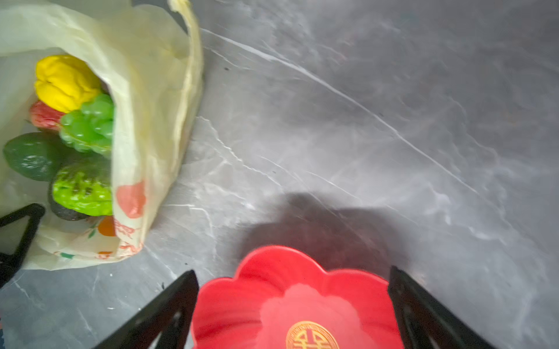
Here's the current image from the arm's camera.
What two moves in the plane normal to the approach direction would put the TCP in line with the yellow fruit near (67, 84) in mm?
245 millimeters to the left, 71 millimeters up
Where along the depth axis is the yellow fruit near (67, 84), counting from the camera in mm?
215 millimeters
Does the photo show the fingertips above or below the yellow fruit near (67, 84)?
below
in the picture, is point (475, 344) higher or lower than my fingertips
lower
